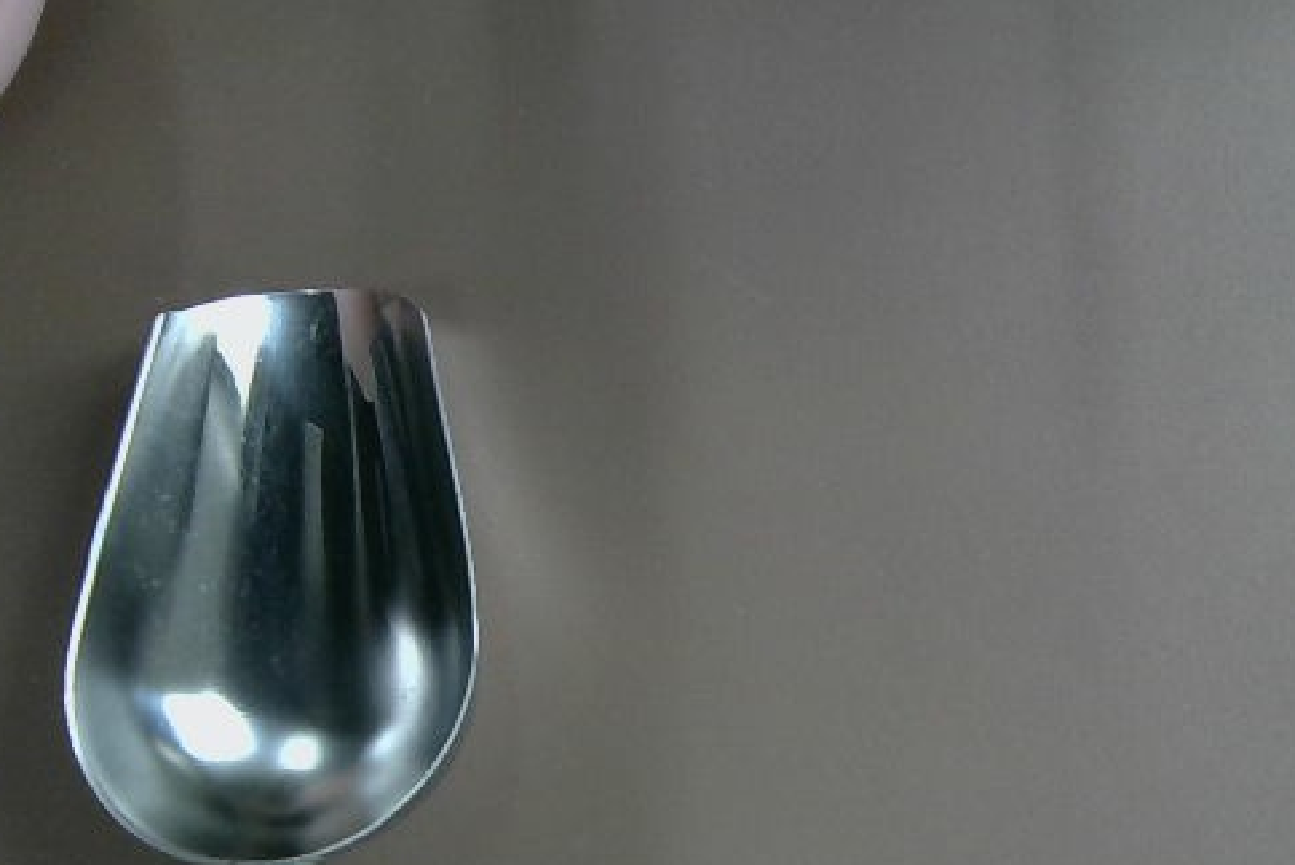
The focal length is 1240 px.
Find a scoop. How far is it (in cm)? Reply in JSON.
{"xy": [268, 681], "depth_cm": 30.2}
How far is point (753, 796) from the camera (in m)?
0.325
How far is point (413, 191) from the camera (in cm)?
32.8
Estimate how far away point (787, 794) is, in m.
0.325
